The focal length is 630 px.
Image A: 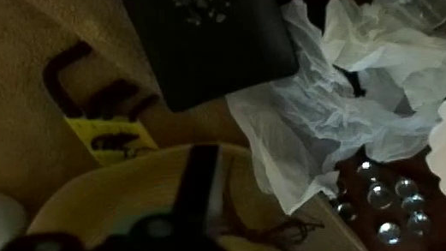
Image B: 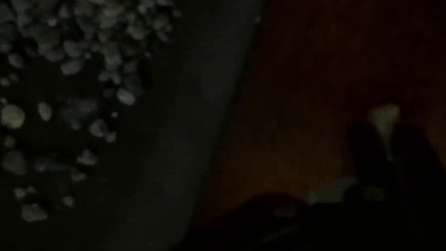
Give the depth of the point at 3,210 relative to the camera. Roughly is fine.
Around 18 cm.
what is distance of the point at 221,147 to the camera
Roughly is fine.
Around 18 cm.
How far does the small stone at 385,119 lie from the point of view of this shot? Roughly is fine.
Around 17 cm.
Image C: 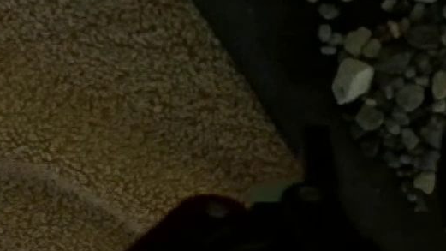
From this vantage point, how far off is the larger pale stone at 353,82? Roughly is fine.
Around 20 cm.
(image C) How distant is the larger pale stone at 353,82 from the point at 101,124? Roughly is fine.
Around 9 cm.
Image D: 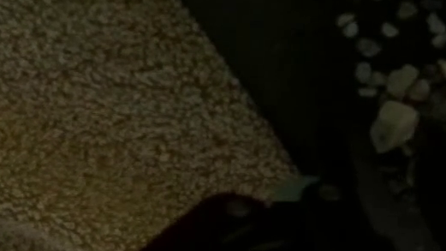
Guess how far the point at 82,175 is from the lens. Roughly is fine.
Around 20 cm.
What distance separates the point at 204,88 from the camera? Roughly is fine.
Around 18 cm.
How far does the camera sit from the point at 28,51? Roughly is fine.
Around 18 cm.
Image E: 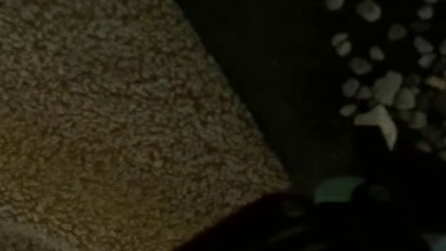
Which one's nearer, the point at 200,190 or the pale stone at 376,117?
The pale stone at 376,117.
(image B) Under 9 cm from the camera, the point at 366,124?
No.
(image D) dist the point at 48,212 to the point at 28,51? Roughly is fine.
Around 5 cm.
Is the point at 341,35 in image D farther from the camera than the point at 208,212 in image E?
No.
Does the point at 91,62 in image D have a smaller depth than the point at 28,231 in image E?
Yes.
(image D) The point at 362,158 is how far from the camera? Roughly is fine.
Around 18 cm.
